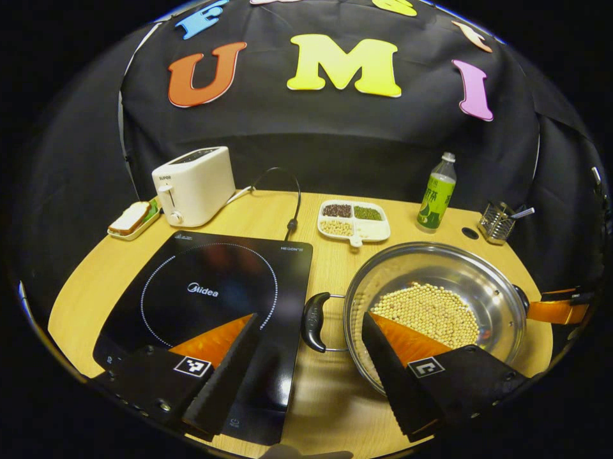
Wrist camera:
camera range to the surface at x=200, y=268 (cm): 25
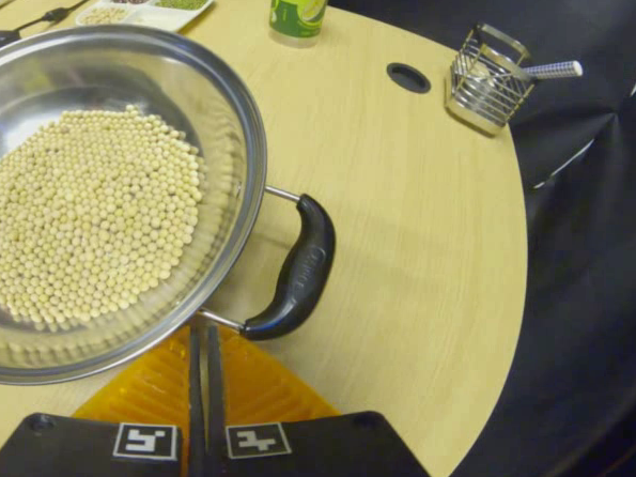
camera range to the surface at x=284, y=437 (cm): 7
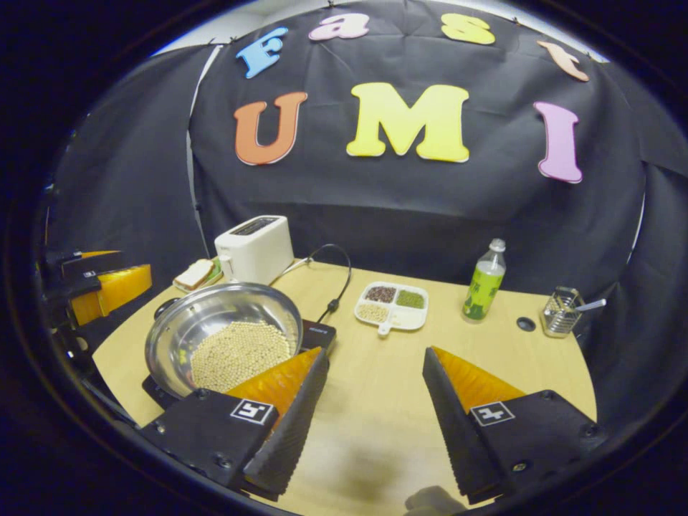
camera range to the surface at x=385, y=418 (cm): 27
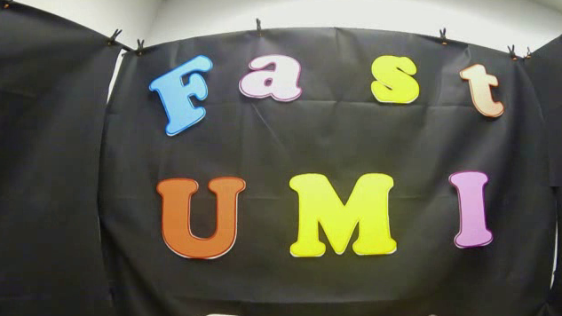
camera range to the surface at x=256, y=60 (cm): 102
